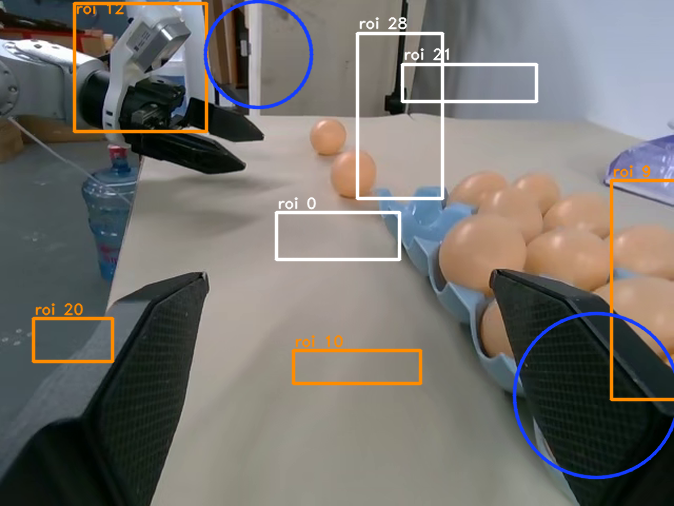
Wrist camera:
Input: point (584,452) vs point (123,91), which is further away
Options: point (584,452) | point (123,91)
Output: point (123,91)
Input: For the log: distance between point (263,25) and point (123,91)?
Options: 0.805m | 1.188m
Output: 0.805m
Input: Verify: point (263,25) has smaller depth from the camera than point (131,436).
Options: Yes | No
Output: No
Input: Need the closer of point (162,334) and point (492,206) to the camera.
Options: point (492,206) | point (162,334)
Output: point (162,334)
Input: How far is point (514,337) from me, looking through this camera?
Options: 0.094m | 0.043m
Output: 0.094m
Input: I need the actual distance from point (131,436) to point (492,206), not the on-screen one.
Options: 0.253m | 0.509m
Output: 0.253m
